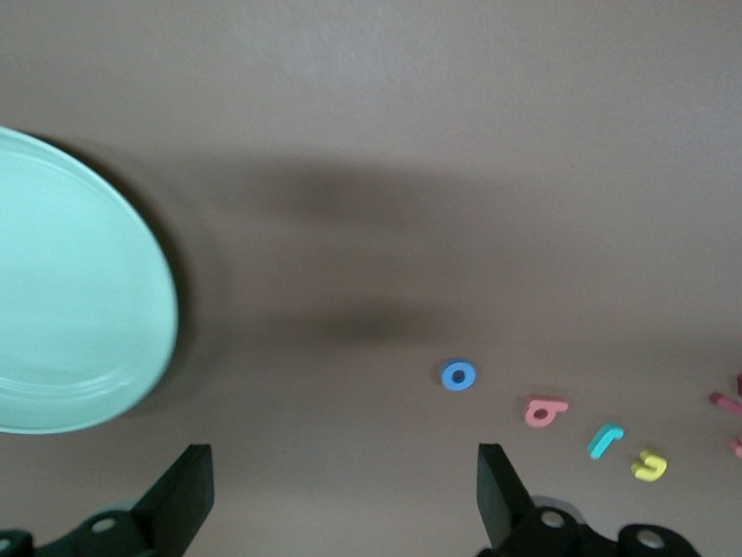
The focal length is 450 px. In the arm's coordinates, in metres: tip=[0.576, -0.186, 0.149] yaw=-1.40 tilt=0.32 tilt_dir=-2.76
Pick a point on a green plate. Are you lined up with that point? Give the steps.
Green plate: pixel (70, 302)
Spot straight below the gripper: (342, 284)
Gap right in the image ≈ -0.182 m
Gap up in the image ≈ -0.001 m
Image right, in the arm's axes = (cos(yaw), sin(yaw)) = (cos(-1.40), sin(-1.40)) = (0.170, -0.985)
Image up, in the arm's axes = (-sin(yaw), cos(yaw)) = (0.985, 0.170)
Move = gap right × image right + gap up × image up = -0.182 × (0.170, -0.985) + (-0.001) × (0.985, 0.170) = (-0.032, 0.179) m
New position = tip + move = (0.576, -0.186) + (-0.032, 0.179) = (0.544, -0.007) m
Distance to move = √((-0.032)² + 0.179²) = 0.182 m
Lined up (within 0.02 m)? 0.182 ≥ 0.02, so no
